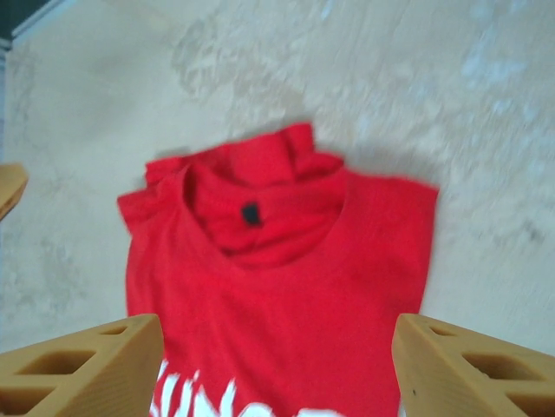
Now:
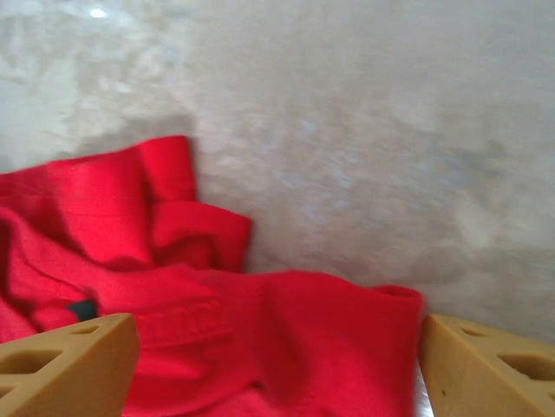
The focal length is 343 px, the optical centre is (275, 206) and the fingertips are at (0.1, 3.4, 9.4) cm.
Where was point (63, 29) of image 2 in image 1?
[228, 69]
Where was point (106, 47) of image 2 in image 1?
[254, 72]
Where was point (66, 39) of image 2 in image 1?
[229, 74]
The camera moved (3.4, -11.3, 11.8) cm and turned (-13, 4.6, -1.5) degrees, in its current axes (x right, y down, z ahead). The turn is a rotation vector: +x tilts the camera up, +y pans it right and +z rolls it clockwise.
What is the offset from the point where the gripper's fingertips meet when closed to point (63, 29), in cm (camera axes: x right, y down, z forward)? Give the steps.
Match in image 1: (228, 69)
Lens distortion: small
Corrected for the turn = (228, 69) rotated by (13, -4.6, 1.5) degrees = (197, -37)
Disparity in x = 197 - 63 = 134 px
Pixels from centre = 197 - 275 = -78 px
Depth = (focal length * move right - pixels from centre * move ahead) / disparity = (343 * 3.4 - (-78) * 11.8) / 134 = (1166.2 - (-920.4)) / 134 = 2086.6 / 134 = 15.6 cm
Right of the camera ≈ -9.8 cm
Down from the camera ≈ -8.2 cm
From the fingertips = (right, down, depth) - fingertips = (-9.8, -8.2, 15.6) - (0.1, 3.4, 9.4) = (-9.9, -11.6, 6.2) cm
Would closing now pinch that exact spot? no
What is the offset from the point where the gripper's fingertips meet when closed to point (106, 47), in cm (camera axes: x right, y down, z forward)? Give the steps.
Match in image 1: (254, 72)
Lens distortion: small
Corrected for the turn = (254, 72) rotated by (13, -4.6, 1.5) degrees = (227, -31)
Disparity in x = 227 - 106 = 121 px
Pixels from centre = 227 - 275 = -48 px
Depth = (focal length * move right - pixels from centre * move ahead) / disparity = (343 * 3.4 - (-48) * 11.8) / 121 = (1166.2 - (-566.4)) / 121 = 1732.6 / 121 = 14.3 cm
Right of the camera = (x - centre x) * depth / focal length = (106 - 275) * 14.3 / 343 = -7.0 cm
Down from the camera = (y - centre y) * depth / focal length = (47 - 206) * 14.3 / 343 = -6.6 cm
From the fingertips = (right, down, depth) - fingertips = (-7.0, -6.6, 14.3) - (0.1, 3.4, 9.4) = (-7.1, -10.0, 4.9) cm
Would closing now pinch that exact spot? no
